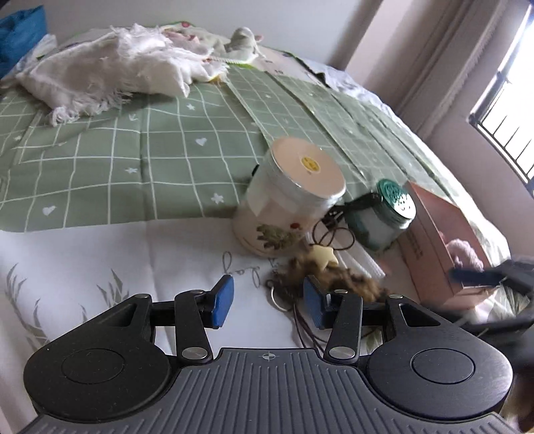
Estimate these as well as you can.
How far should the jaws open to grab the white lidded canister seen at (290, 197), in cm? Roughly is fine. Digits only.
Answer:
7
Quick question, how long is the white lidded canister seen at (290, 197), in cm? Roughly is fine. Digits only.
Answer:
12
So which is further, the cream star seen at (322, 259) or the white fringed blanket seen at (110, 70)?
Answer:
white fringed blanket
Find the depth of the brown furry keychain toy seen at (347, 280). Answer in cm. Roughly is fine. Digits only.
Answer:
22
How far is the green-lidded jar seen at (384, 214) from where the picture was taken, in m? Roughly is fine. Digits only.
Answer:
0.27
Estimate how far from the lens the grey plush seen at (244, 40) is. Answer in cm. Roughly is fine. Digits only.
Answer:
67
